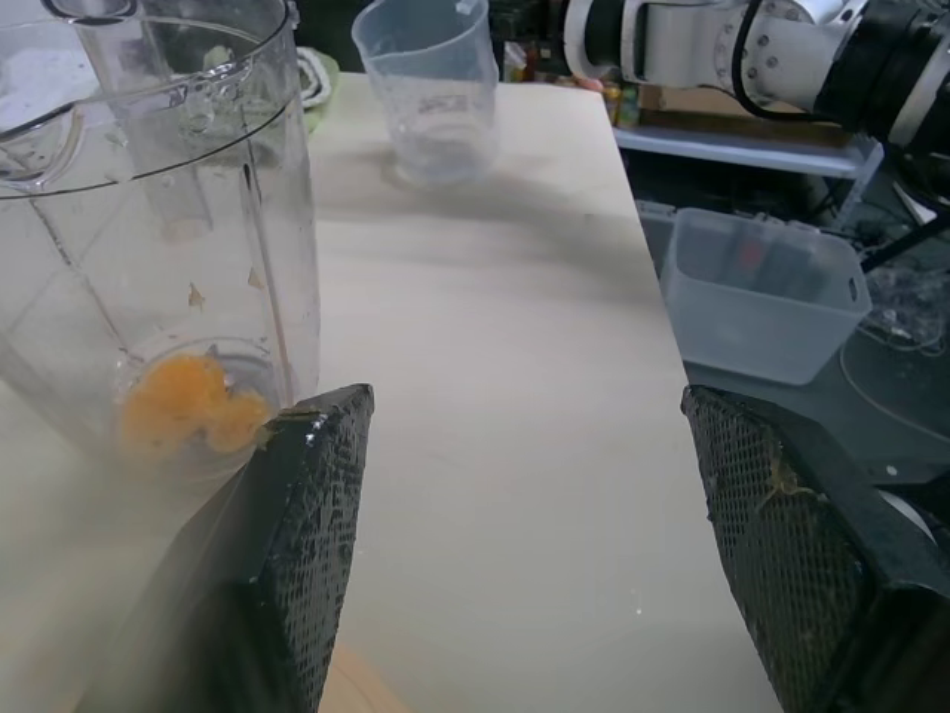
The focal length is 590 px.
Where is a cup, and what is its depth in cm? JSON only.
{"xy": [428, 82], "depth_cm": 37.7}
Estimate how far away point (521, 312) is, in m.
0.353
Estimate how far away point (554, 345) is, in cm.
33.4
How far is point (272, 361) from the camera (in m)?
0.218
